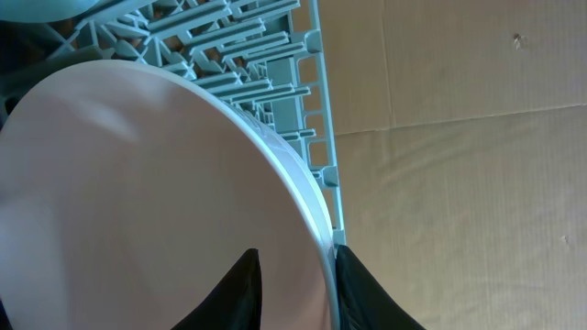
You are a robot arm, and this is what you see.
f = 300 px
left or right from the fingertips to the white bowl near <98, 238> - Left
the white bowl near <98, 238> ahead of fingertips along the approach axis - 5.3cm
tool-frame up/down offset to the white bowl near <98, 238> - Down: 3.0cm
